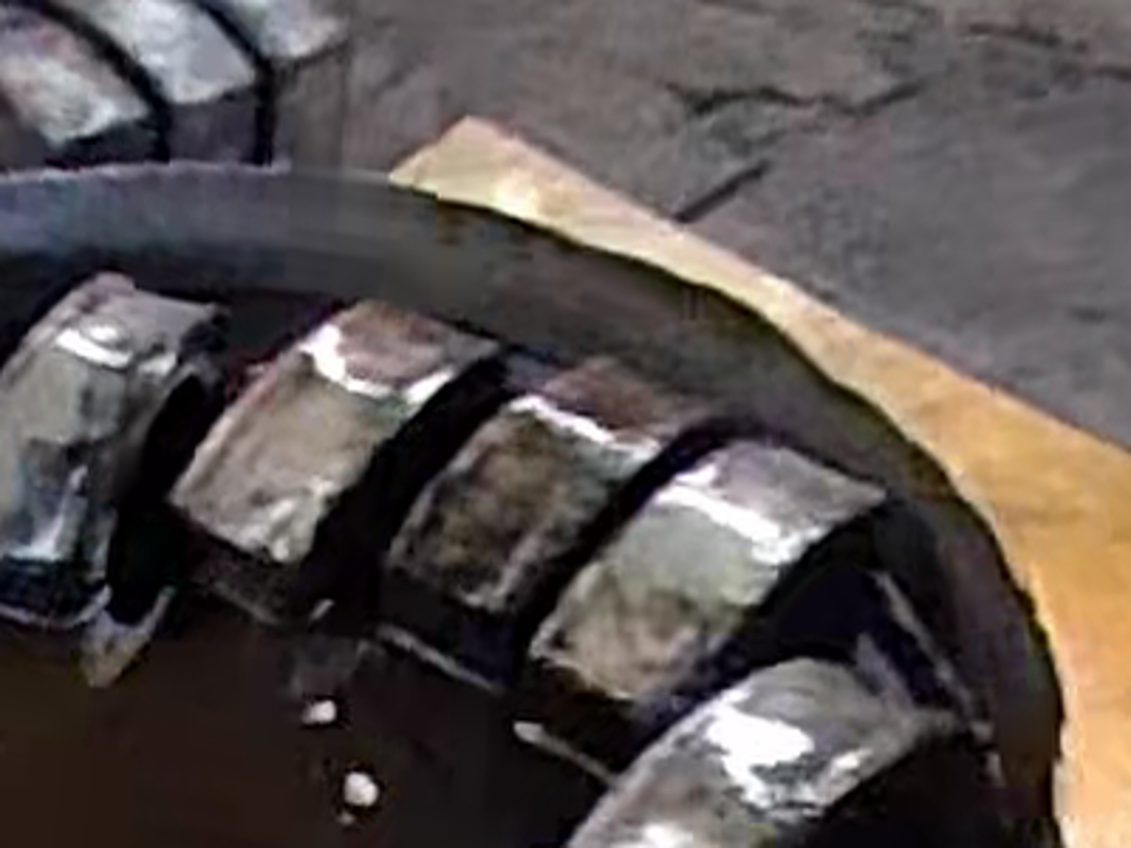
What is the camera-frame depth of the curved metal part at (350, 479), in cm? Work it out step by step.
Edge pixels: (432, 318), (223, 596)
Real size parallel to the image plane ≈ 13.3 cm
Size in the image = √((432 - 223)² + (596 - 318)²) = 348 px
Focal length ≈ 2230 px
Depth = focal length · real size / size in the image = 2230 · 13.3 / 348 = 85.2 cm
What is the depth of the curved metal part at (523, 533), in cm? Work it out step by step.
Edge pixels: (638, 374), (413, 640)
Real size parallel to the image plane ≈ 12.9 cm
Size in the image = √((638 - 413)² + (640 - 374)²) = 348 px
Depth = focal length · real size / size in the image = 2230 · 12.9 / 348 = 82.7 cm
